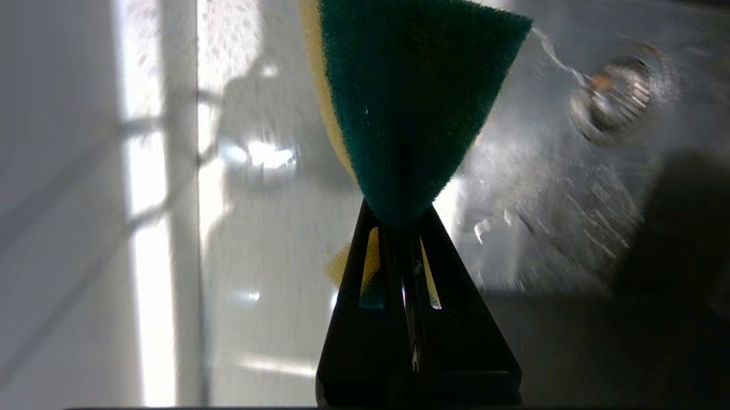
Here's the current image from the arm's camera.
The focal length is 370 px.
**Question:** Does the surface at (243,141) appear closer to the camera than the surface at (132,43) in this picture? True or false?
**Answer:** false

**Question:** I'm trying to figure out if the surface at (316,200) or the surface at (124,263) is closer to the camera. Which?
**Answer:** surface at (124,263)

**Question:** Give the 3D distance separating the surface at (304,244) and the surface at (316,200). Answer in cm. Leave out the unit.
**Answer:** 2.7

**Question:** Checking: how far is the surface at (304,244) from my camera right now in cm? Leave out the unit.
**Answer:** 21.2

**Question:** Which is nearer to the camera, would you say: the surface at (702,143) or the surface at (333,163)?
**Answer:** surface at (333,163)

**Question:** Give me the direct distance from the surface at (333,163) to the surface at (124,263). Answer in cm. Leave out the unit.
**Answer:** 10.7

